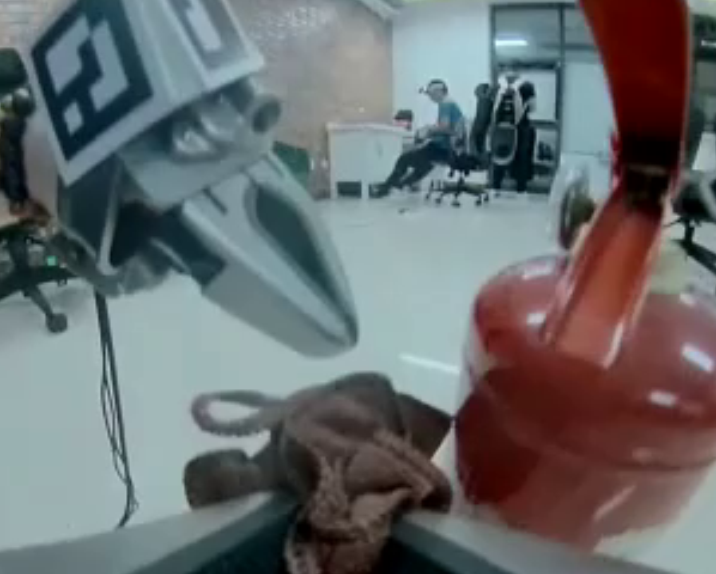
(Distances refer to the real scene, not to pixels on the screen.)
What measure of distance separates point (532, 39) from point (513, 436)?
583.5 centimetres

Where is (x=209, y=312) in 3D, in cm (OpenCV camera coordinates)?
(-47.4, 7.8, 109.6)

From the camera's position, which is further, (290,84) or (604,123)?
(604,123)

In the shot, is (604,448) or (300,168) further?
(300,168)

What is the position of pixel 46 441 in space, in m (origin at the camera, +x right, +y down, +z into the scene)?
(-0.601, 0.296, 0.523)

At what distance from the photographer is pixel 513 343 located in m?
0.124

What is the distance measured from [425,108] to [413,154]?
5.215 ft

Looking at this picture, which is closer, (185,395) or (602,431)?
(602,431)

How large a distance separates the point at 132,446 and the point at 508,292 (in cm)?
67.7

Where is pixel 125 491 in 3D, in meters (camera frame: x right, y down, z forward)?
(-0.363, 0.321, 0.453)

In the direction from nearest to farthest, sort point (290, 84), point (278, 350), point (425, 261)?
point (278, 350) < point (425, 261) < point (290, 84)

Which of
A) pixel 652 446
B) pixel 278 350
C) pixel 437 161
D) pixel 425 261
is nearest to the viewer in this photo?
pixel 652 446

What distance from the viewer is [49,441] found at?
0.523 m

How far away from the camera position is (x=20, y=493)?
400 mm

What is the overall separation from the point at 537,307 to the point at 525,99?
16.809 feet

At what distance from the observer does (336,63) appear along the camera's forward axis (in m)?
3.740

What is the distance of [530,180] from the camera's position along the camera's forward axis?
4.519m

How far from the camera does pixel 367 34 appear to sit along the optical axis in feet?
13.694

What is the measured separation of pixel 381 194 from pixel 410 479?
13.076 ft

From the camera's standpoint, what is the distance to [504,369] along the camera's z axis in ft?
0.403

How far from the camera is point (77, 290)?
4.230 ft

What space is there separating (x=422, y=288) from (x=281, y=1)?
126.96 inches

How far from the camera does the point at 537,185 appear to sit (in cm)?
470.0
